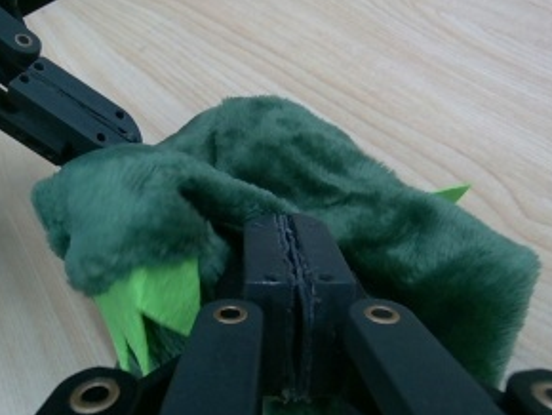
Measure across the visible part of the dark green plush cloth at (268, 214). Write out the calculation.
Actual size ≈ 14.1 cm
Endpoints: (64, 169), (536, 274)
Size in the image = √((536 − 64)² + (274 − 169)²) = 484 px
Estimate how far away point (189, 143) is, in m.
0.184
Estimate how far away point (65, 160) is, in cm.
13.7
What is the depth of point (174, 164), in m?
0.101
